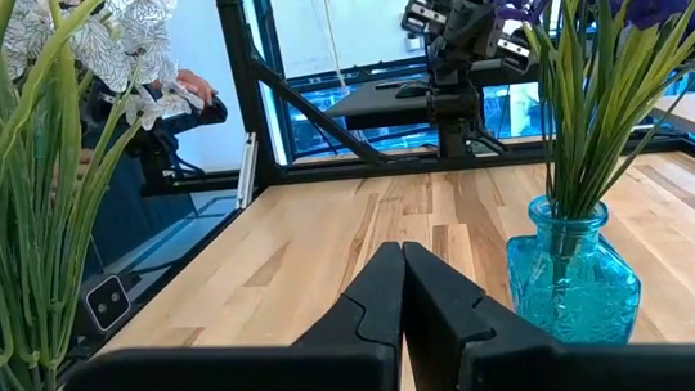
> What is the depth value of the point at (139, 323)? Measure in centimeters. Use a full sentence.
Looking through the camera, the point at (139, 323) is about 44.5 cm away.
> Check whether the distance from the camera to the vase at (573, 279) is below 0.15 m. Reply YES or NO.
NO
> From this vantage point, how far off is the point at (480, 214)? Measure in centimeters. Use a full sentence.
The z-distance from the camera to the point at (480, 214) is 57.0 cm.
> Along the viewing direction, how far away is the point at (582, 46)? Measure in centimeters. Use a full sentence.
The point at (582, 46) appears at a camera distance of 20.3 cm.
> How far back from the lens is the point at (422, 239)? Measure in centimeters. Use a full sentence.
From the lens, the point at (422, 239) is about 52.5 cm away.
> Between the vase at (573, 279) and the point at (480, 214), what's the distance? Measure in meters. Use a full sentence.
The Euclidean distance from the vase at (573, 279) to the point at (480, 214) measures 0.333 m.
